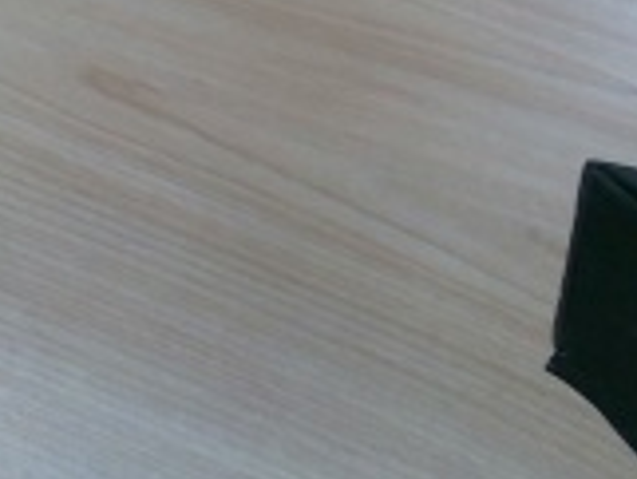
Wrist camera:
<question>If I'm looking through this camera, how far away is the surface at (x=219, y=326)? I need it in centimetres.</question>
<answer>19.3 centimetres</answer>
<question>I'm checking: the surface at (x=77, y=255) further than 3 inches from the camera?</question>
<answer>Yes</answer>
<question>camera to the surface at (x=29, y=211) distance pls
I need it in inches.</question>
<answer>7.6 inches</answer>
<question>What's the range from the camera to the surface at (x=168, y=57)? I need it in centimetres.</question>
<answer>22.2 centimetres</answer>
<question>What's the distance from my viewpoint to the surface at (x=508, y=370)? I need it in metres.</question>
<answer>0.208 metres</answer>
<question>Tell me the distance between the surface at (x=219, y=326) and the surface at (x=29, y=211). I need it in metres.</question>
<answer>0.051 metres</answer>
